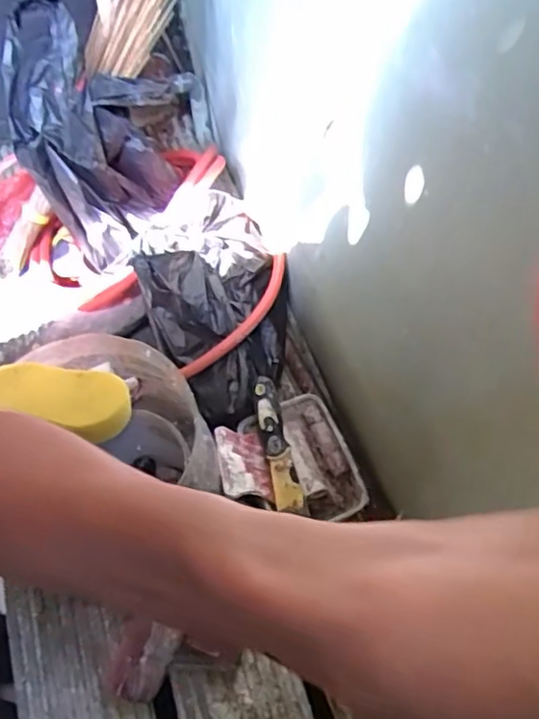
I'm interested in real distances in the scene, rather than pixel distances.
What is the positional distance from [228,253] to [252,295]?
0.206 ft

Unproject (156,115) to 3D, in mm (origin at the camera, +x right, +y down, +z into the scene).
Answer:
(-212, -457, 1217)

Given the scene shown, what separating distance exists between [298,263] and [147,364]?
23.5 centimetres

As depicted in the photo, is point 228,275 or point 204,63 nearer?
point 228,275

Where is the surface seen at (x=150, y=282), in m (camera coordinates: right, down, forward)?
(-0.153, -0.098, 0.822)

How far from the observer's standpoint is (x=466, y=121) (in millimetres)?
360

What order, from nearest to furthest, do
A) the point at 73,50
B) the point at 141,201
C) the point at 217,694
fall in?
the point at 217,694, the point at 73,50, the point at 141,201

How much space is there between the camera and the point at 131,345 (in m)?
0.705

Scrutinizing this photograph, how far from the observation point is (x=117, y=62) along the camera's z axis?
2.901ft

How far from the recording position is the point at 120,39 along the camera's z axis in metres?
0.878

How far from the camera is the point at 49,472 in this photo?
25.6 cm

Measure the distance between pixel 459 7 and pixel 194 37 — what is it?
802 millimetres

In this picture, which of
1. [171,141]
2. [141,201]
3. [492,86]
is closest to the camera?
[492,86]

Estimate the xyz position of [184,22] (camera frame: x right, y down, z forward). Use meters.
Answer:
(-0.136, -0.536, 1.043)

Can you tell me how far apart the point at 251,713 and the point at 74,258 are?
72.7 centimetres

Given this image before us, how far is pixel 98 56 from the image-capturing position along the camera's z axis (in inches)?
36.23

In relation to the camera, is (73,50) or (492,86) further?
(73,50)

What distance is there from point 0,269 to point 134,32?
0.424 meters

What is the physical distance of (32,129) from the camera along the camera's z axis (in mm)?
834

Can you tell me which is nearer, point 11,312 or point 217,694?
point 217,694

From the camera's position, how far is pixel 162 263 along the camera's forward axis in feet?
2.642

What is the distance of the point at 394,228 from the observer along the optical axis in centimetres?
50.6

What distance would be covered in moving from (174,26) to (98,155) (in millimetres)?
385
